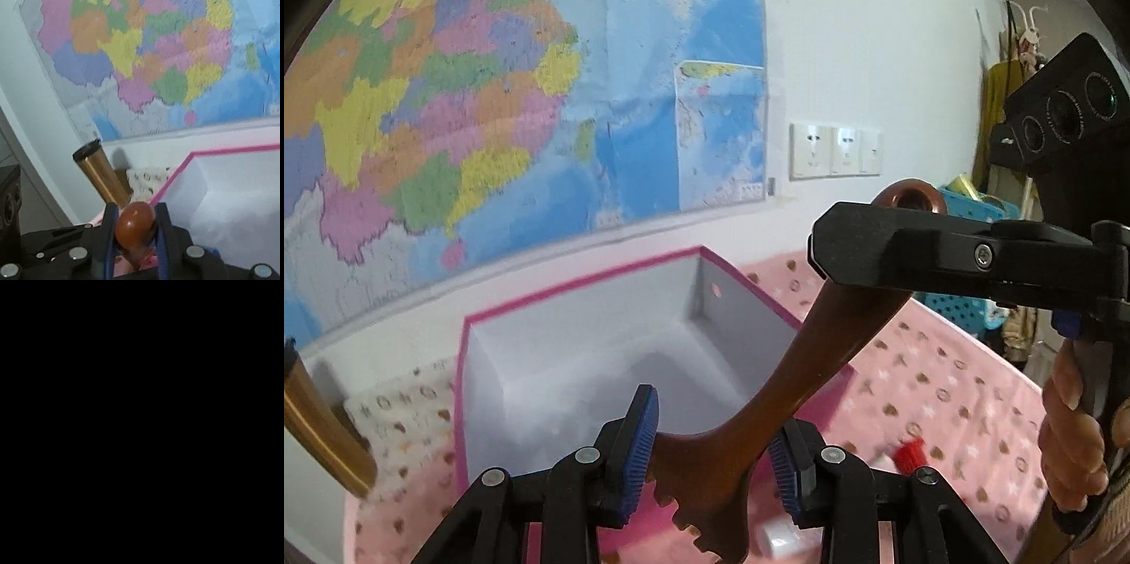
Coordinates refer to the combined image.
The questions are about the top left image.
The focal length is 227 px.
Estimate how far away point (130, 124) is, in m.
0.592
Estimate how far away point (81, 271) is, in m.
0.073
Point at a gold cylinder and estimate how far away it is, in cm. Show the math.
Location: (103, 175)
Opposite edges: (91, 184), (114, 170)
Size in the image = √((114 − 91)² + (184 − 170)²) = 27 px
True size ≈ 6.9 cm
Distance = focal length × true size ÷ size in the image = 227 × 6.9 ÷ 27 = 58.0 cm
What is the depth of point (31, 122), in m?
1.149
